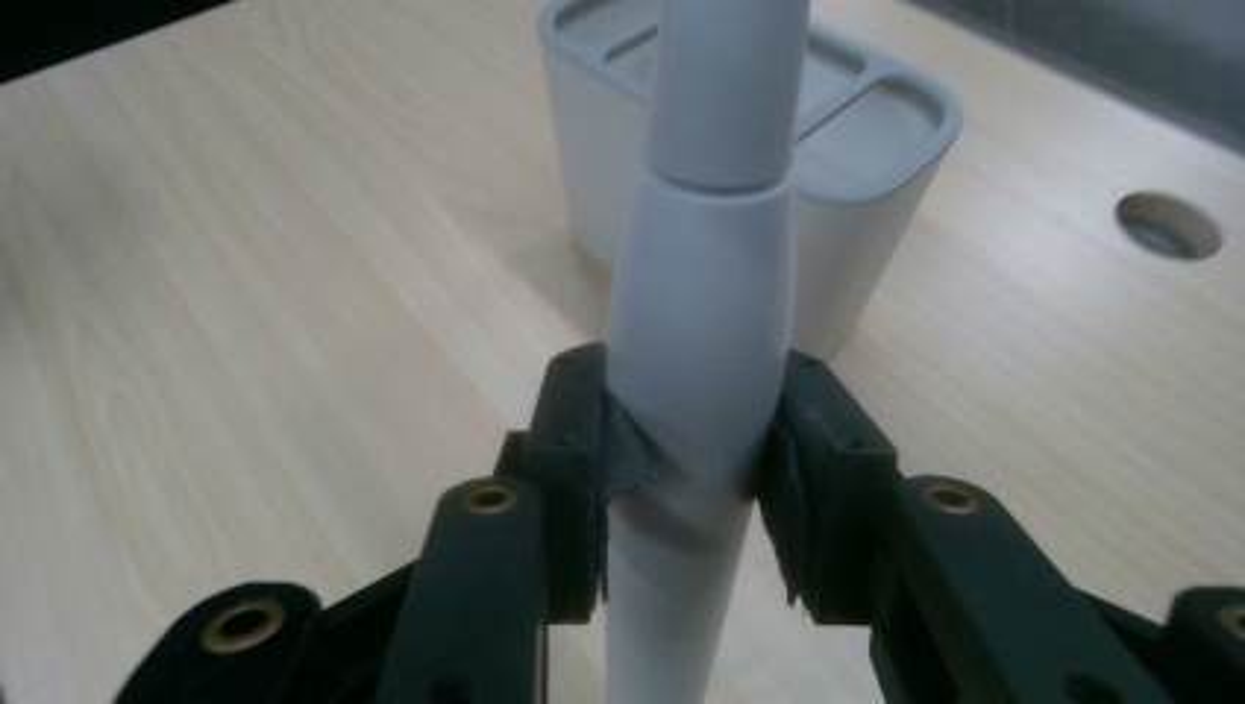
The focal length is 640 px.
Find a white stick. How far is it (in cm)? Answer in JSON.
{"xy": [706, 268], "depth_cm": 7.7}
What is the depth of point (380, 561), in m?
0.241
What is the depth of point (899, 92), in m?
0.218
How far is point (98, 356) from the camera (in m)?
0.293
